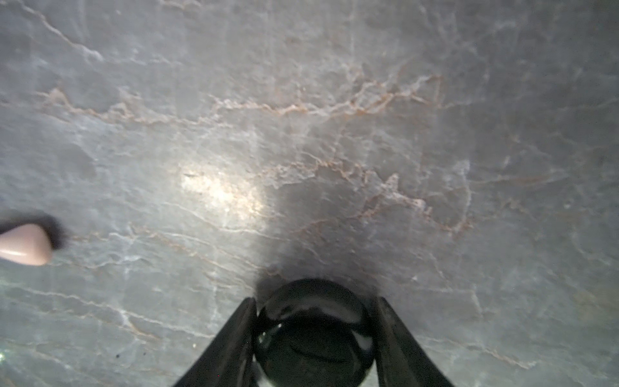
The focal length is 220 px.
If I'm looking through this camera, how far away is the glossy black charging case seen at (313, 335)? 79 mm
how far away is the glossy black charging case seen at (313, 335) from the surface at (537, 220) 94 mm
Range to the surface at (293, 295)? 86 mm
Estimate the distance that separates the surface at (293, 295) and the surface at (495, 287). 85 mm
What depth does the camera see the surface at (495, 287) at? 91 mm
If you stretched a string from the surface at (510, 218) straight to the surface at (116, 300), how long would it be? 175 mm
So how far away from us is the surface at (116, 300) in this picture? 103 mm
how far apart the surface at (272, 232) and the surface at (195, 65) 62 mm
